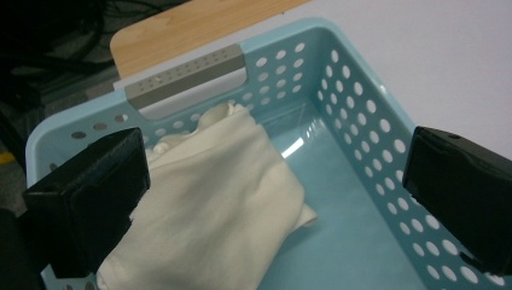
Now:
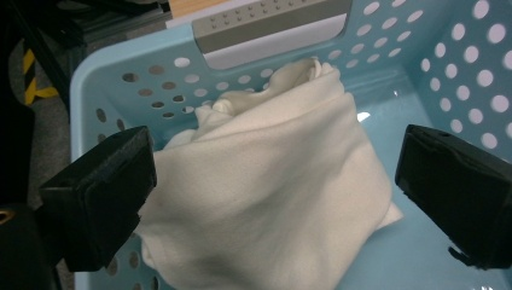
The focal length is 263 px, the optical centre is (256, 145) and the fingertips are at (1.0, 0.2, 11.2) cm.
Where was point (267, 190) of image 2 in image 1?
[190, 207]
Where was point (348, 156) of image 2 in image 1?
[264, 174]
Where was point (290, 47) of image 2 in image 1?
[208, 96]
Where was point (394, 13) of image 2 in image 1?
[281, 63]
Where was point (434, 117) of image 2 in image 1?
[334, 134]
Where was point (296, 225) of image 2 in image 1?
[224, 234]
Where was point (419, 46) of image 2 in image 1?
[312, 82]
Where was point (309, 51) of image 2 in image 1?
[225, 96]
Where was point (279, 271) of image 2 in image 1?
[210, 271]
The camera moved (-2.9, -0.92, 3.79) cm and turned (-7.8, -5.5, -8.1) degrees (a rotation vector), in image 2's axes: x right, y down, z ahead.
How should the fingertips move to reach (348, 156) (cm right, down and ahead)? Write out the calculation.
Same point in image 1: (264, 174)
Lens distortion: small
Without the rotation = (264, 174) rotated by (7.8, 5.5, 8.1) degrees = (288, 141)
Shift in x = 288 - 348 = -60 px
Pixels from centre = 288 - 256 = 32 px
Depth = (focal length * move right - pixels from centre * move ahead) / shift = (263 * (-2.9) - 32 * 3.79) / (-60) = (-762.7 - 121.28) / (-60) = -883.98 / (-60) = 14.7 cm
Right of the camera = (x - centre x) * depth / focal length = (348 - 256) * 14.7 / 263 = 5.1 cm
Down from the camera = (y - centre y) * depth / focal length = (156 - 145) * 14.7 / 263 = 0.6 cm
Offset = (right, down, depth) - fingertips = (5.1, 0.6, 14.7) - (1.0, 0.2, 11.2) = (4.1, 0.4, 3.5) cm
Is that point where the fingertips would close? no
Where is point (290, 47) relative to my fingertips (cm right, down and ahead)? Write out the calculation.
Same point in image 1: (208, 96)
Lens distortion: small
Without the rotation = (208, 96) rotated by (7.8, 5.5, 8.1) degrees = (242, 54)
Shift in x = 242 - 290 = -48 px
Pixels from centre = 242 - 256 = -14 px
Depth = (focal length * move right - pixels from centre * move ahead) / shift = (263 * (-2.9) - (-14) * 3.79) / (-48) = (-762.7 - (-53.06)) / (-48) = -709.64 / (-48) = 14.8 cm
Right of the camera = (x - centre x) * depth / focal length = (290 - 256) * 14.8 / 263 = 1.9 cm
Down from the camera = (y - centre y) * depth / focal length = (47 - 145) * 14.8 / 263 = -5.5 cm
Offset = (right, down, depth) - fingertips = (1.9, -5.5, 14.8) - (1.0, 0.2, 11.2) = (0.9, -5.7, 3.6) cm
Is that point where the fingertips would close? no
